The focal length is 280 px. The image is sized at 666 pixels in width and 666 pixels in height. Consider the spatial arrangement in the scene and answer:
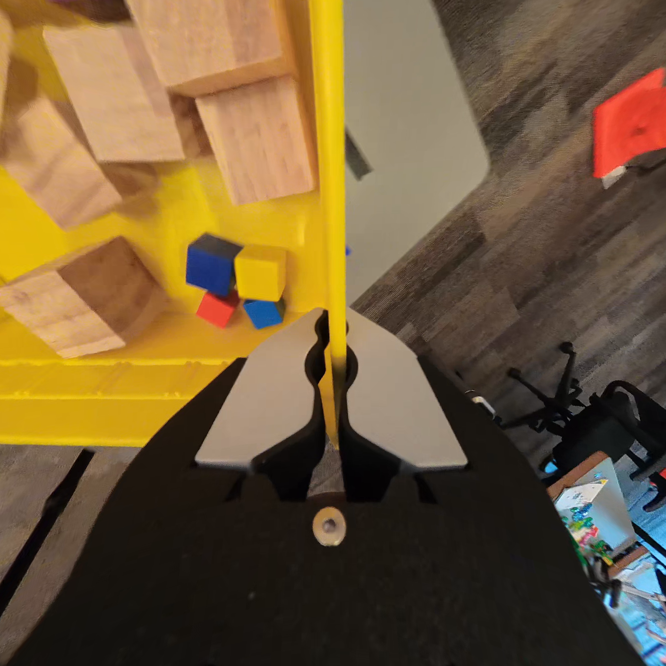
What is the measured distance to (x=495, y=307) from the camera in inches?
58.41

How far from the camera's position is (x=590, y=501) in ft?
3.541

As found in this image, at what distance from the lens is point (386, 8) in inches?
12.41

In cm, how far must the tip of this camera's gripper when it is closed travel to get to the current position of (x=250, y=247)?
6.9

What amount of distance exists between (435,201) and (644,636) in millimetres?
3364

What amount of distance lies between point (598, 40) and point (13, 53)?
5.713 feet

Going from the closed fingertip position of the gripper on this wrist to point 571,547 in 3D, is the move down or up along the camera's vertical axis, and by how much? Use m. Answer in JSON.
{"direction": "down", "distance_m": 0.049}

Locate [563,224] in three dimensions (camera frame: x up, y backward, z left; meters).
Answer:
(0.533, -1.369, -1.129)

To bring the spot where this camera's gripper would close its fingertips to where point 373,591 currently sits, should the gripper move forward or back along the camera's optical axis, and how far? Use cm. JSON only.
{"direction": "back", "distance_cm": 10.1}

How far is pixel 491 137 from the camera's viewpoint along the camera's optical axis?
1.089 metres

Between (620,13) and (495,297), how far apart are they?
3.590ft

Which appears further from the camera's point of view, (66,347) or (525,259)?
(525,259)

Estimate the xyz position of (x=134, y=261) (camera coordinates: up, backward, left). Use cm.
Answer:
(4.5, -17.6, 12.5)

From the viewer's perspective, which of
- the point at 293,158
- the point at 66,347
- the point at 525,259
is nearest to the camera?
the point at 293,158

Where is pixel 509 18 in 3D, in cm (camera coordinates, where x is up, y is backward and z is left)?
(104.8, -93.1, -58.9)

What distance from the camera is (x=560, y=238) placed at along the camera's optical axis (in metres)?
1.403

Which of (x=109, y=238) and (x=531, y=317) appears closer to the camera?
(x=109, y=238)

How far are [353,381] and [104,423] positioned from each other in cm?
14.2

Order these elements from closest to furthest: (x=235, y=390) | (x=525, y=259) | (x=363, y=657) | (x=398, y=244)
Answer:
1. (x=363, y=657)
2. (x=235, y=390)
3. (x=398, y=244)
4. (x=525, y=259)

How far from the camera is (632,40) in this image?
3.518 ft

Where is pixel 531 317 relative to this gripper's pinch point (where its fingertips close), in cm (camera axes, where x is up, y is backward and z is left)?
(7.8, -145.3, -113.7)

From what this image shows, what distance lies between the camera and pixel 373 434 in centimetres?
7.0

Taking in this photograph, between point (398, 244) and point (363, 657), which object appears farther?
point (398, 244)

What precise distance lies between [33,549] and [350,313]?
78.7 centimetres

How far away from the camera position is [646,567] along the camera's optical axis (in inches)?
64.61

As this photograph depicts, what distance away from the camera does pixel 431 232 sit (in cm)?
119.5

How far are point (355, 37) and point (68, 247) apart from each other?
1.216 ft
